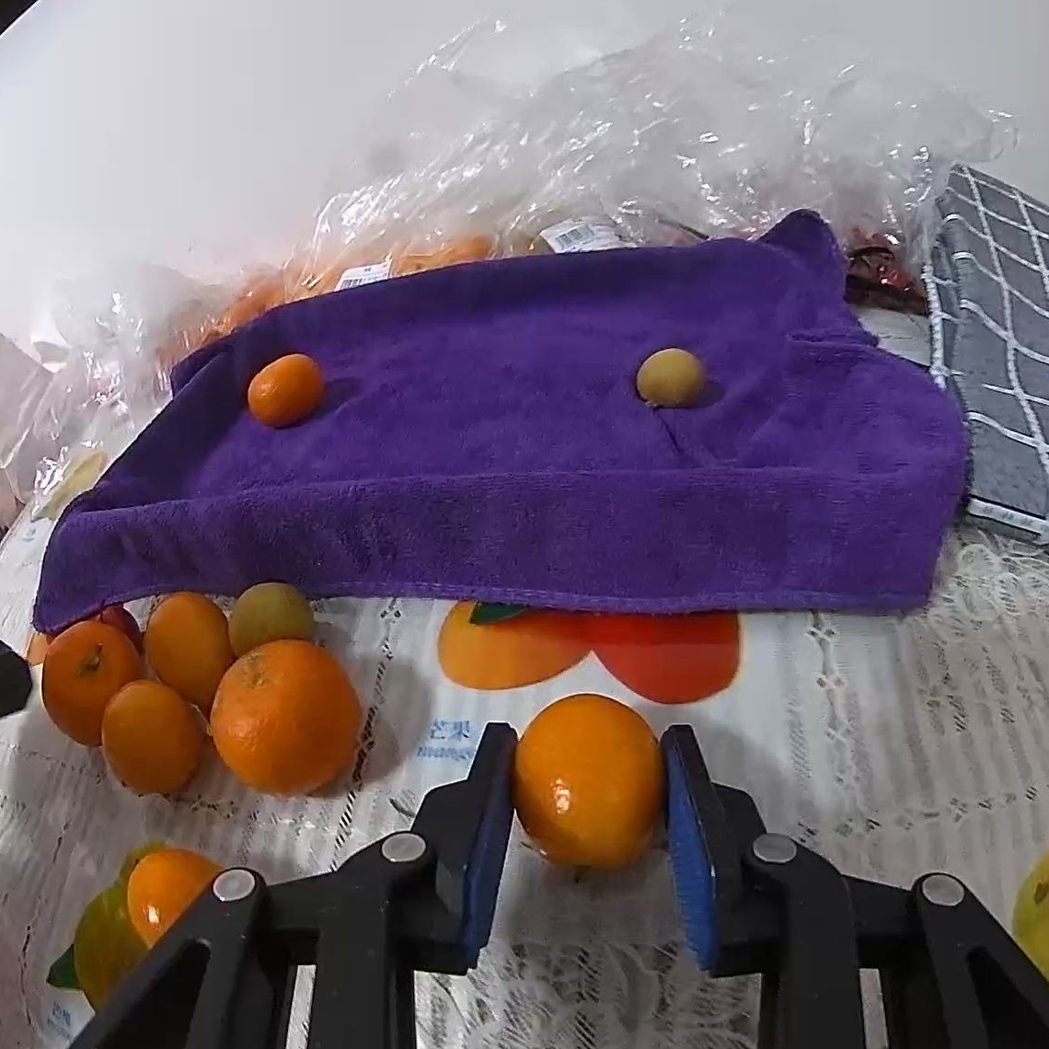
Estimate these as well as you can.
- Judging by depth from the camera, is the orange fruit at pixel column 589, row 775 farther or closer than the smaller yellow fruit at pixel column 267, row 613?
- closer
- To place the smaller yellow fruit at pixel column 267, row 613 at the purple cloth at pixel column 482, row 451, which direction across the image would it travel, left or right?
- right
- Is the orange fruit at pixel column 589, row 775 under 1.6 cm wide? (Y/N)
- N
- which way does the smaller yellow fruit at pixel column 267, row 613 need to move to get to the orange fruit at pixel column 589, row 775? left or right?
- right
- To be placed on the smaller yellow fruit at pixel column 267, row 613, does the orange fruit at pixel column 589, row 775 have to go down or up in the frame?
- up
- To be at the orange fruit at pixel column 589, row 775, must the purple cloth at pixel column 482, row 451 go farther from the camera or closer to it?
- closer
